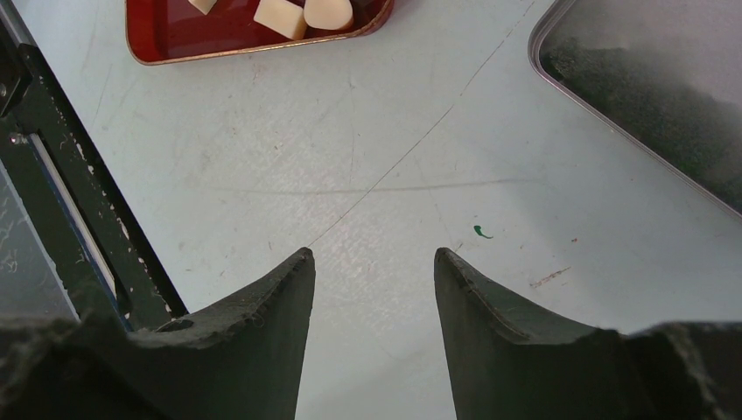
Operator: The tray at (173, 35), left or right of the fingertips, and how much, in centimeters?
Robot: Left by 17.1 centimeters
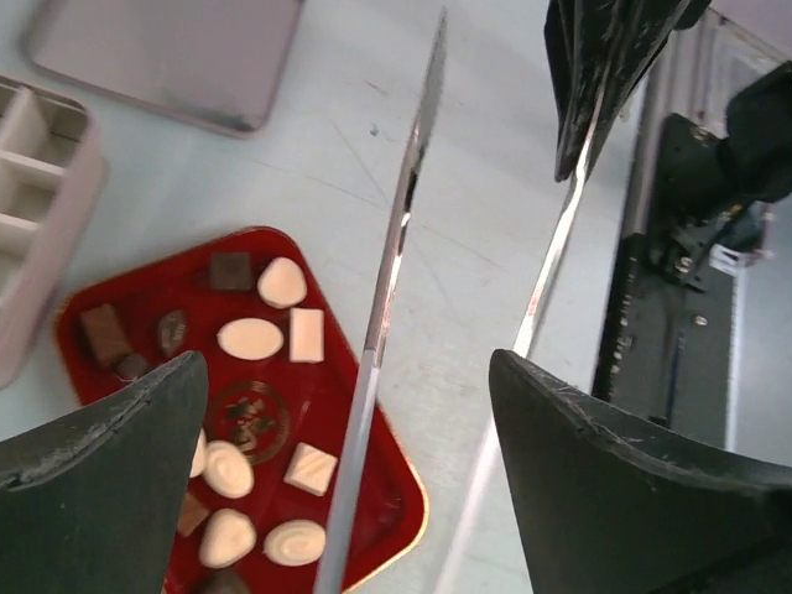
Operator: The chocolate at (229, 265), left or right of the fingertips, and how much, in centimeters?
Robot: Left by 8.3 centimeters
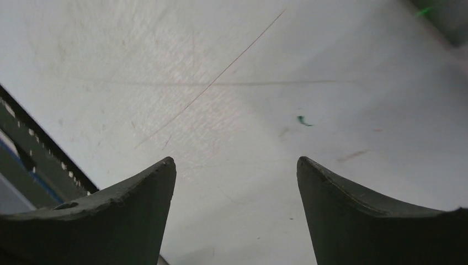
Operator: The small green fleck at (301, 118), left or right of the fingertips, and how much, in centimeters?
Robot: Right by 5.1 centimeters
